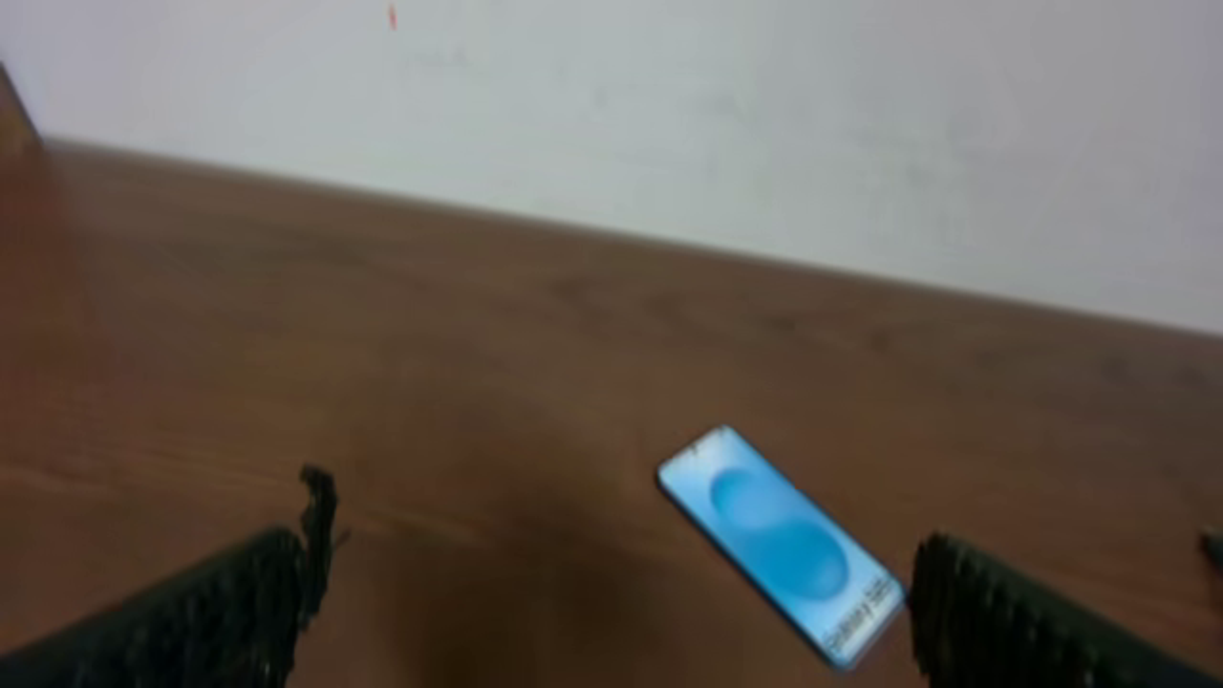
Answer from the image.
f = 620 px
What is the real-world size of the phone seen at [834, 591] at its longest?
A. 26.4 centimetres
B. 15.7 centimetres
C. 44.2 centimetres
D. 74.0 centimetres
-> B
